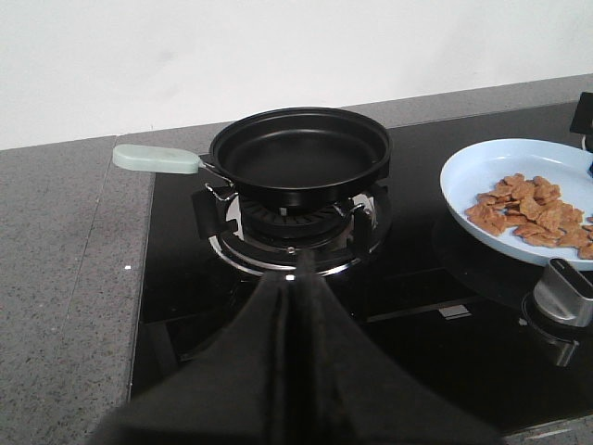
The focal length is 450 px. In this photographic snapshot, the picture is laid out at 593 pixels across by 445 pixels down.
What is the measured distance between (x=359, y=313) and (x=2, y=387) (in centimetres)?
26.2

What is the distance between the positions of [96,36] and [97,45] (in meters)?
0.011

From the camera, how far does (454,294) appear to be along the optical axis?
0.368m

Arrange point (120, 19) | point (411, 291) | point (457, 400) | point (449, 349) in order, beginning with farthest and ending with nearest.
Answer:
point (120, 19) > point (411, 291) > point (449, 349) > point (457, 400)

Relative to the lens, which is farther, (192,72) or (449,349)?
(192,72)

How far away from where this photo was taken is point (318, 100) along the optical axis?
27.15 inches

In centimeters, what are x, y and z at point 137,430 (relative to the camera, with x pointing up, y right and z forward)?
(-2.6, -1.8, 5.2)

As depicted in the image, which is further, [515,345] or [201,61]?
[201,61]

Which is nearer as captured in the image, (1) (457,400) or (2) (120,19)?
(1) (457,400)

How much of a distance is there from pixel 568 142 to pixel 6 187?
0.689 metres

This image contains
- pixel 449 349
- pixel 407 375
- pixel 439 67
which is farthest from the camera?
pixel 439 67

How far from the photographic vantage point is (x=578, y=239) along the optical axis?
1.313 ft

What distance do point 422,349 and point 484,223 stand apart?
0.496 ft

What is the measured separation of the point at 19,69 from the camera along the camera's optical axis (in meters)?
0.581

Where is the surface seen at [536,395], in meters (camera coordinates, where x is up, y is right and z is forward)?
(-0.124, 0.153, 0.293)

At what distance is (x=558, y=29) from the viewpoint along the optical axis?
705mm

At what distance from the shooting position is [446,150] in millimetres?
567

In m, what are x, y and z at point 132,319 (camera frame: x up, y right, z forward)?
(-0.094, -0.132, 0.368)

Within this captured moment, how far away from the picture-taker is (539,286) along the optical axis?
0.348 m

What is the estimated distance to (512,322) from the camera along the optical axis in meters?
0.342

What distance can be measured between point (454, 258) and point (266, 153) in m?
0.203

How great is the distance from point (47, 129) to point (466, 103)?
0.604 meters

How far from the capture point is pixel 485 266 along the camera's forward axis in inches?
15.48
